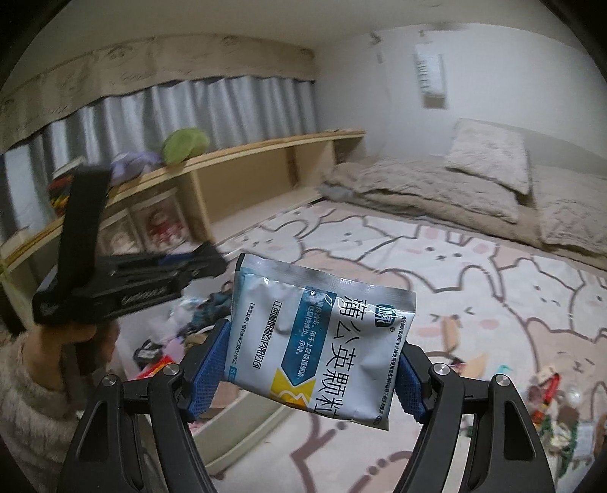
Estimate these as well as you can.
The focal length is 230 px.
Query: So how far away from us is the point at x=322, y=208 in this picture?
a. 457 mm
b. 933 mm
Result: b
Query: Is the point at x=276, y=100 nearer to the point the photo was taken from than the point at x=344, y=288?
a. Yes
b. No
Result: b
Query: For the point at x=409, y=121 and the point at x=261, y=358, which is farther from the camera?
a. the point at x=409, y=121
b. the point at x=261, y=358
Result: a
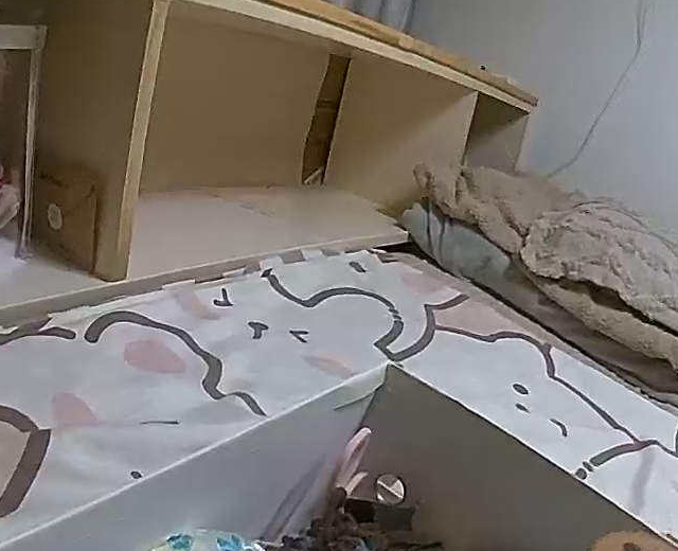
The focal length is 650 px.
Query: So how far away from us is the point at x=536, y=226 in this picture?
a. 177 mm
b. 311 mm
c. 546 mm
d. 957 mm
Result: d
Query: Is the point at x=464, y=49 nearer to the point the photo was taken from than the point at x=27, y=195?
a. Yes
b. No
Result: b
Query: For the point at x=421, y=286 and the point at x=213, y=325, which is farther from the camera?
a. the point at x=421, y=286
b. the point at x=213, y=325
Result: a
